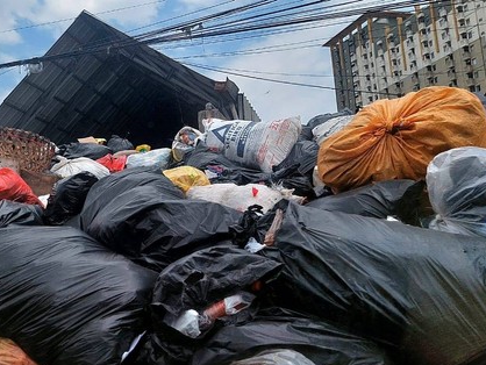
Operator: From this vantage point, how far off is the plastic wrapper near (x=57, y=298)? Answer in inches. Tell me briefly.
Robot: The estimated depth of the plastic wrapper near (x=57, y=298) from the camera is 111.0in.
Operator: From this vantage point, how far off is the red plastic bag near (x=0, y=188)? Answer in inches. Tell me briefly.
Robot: The estimated depth of the red plastic bag near (x=0, y=188) from the camera is 154.5in.
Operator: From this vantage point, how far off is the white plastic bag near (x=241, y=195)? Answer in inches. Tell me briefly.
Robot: The estimated depth of the white plastic bag near (x=241, y=195) from the camera is 145.0in.
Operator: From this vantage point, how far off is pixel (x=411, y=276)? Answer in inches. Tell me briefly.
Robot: The estimated depth of pixel (x=411, y=276) from the camera is 102.7in.
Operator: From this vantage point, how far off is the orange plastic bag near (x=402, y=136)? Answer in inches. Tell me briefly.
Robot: The estimated depth of the orange plastic bag near (x=402, y=136) from the camera is 131.2in.
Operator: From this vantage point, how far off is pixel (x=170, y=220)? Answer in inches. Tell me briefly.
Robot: The estimated depth of pixel (x=170, y=220) from the camera is 122.6in.
